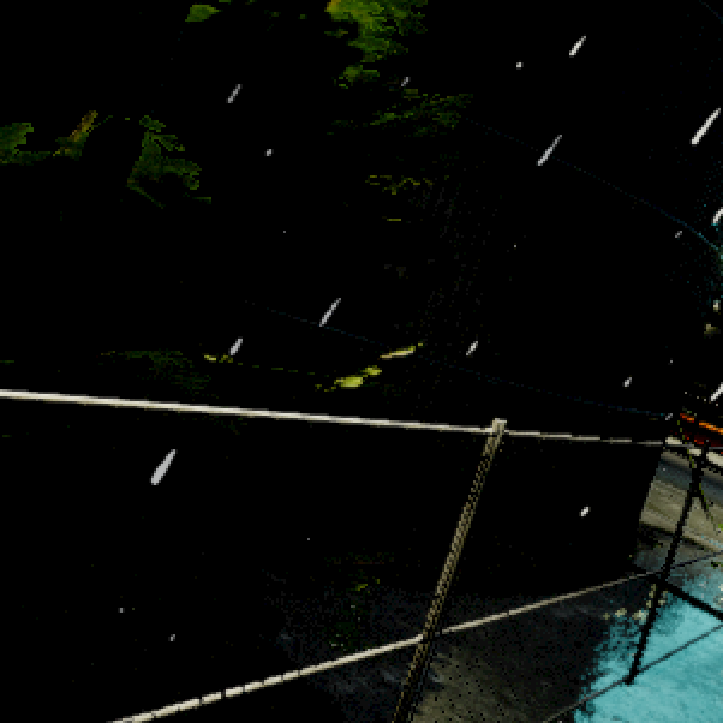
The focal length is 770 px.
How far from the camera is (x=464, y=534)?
596cm

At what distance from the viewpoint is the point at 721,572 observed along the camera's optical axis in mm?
16112

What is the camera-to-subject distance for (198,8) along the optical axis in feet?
13.3

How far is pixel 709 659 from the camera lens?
11755 millimetres

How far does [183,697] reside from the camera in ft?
23.5

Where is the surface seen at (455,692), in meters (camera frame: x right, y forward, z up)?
(1.03, 8.59, -3.33)

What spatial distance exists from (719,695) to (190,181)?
1017 centimetres

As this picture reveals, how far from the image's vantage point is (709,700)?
1040cm

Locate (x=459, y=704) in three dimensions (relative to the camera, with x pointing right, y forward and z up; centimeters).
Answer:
(106, 840, -337)

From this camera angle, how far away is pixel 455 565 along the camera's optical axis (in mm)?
5991

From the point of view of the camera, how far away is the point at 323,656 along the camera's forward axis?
846cm

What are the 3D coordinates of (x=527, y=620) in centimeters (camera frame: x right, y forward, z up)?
(231, 1097, -340)

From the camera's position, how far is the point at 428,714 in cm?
806
